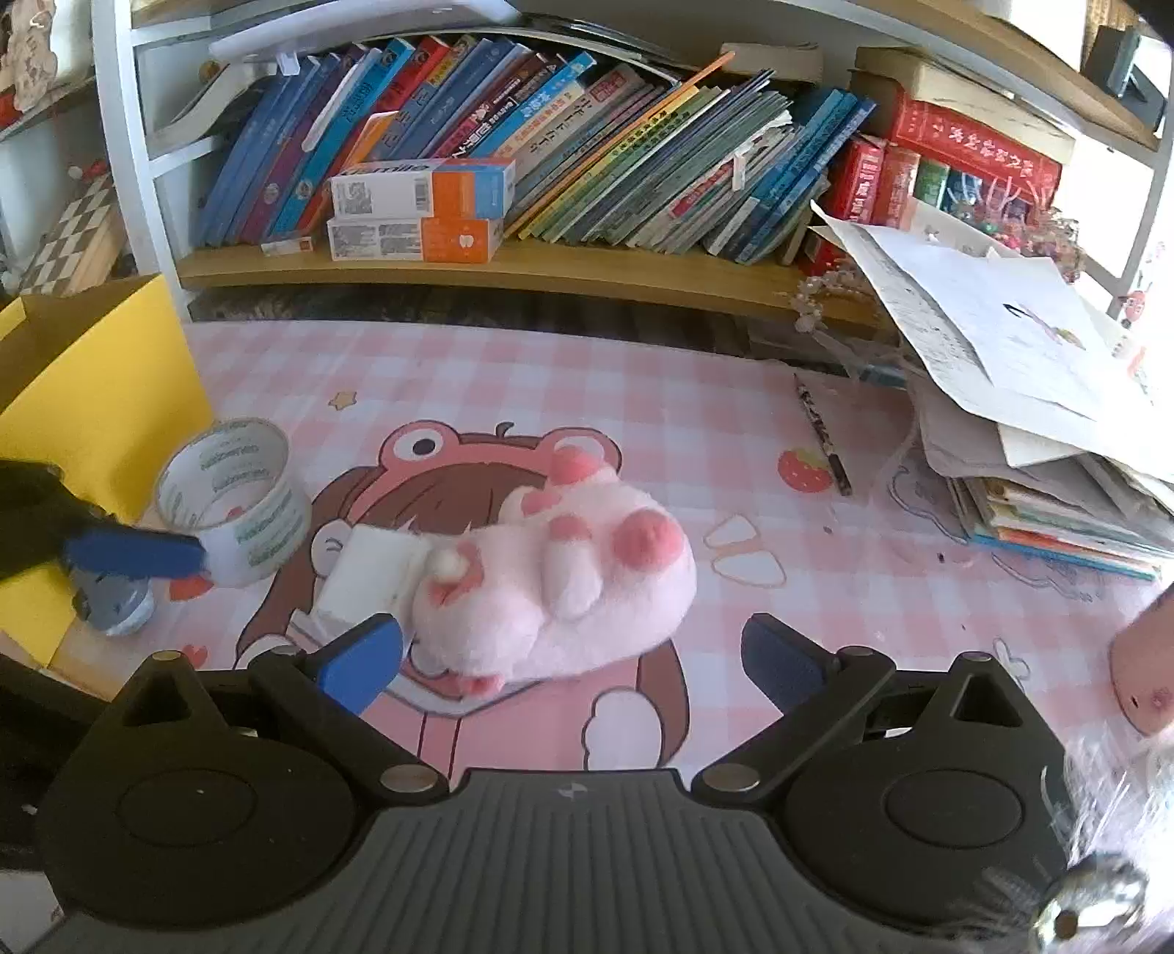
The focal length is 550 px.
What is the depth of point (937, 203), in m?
0.40
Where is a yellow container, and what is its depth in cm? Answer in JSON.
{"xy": [103, 395], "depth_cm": 22.2}
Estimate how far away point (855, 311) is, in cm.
38.7
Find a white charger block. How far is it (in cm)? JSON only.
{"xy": [376, 574], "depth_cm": 22.2}
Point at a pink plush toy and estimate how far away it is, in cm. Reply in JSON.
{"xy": [580, 577], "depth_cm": 17.9}
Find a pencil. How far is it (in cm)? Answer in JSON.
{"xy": [800, 389], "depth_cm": 37.5}
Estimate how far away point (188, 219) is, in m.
0.43
